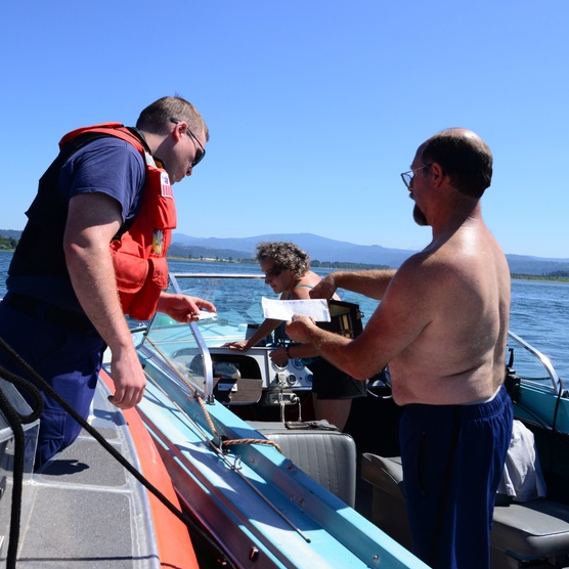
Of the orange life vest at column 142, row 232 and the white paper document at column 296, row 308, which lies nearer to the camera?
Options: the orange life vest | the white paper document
the orange life vest
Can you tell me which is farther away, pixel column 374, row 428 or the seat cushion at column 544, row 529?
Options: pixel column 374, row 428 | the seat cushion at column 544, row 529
pixel column 374, row 428
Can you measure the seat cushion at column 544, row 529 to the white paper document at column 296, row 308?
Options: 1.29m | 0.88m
1.29m
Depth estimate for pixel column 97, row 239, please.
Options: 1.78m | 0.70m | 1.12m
1.78m
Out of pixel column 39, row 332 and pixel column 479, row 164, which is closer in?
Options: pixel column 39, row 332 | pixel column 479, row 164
pixel column 39, row 332
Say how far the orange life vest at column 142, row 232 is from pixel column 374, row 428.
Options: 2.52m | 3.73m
2.52m
